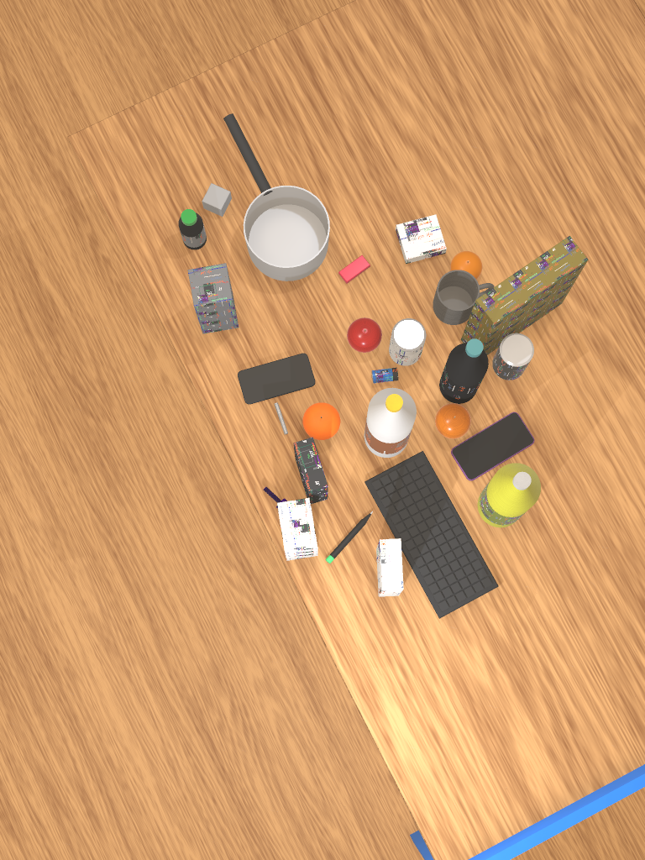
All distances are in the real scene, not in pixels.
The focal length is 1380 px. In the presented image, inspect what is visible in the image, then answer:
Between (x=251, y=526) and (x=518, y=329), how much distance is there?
1.066 metres

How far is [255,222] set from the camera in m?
2.799

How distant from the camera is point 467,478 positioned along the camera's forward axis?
269.5 centimetres

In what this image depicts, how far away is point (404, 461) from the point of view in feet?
8.840

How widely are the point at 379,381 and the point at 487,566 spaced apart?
16.48 inches

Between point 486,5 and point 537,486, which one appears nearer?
point 537,486

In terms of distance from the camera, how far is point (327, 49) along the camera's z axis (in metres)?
2.877

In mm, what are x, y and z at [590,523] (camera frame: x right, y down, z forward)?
(523, 182, 2685)

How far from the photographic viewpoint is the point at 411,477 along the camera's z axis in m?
2.688

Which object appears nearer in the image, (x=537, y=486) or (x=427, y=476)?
(x=537, y=486)

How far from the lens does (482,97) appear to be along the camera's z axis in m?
2.856

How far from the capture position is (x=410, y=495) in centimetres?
268.1

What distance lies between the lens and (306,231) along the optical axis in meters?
2.796

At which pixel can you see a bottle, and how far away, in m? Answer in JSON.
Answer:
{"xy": [390, 422], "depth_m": 2.453}

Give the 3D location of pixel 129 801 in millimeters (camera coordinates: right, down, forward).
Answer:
(-471, 908, 3368)

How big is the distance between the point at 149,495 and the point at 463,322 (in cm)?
111.5

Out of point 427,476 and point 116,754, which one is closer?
point 427,476

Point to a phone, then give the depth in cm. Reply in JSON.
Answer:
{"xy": [276, 378], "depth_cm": 273.2}

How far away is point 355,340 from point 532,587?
589 millimetres
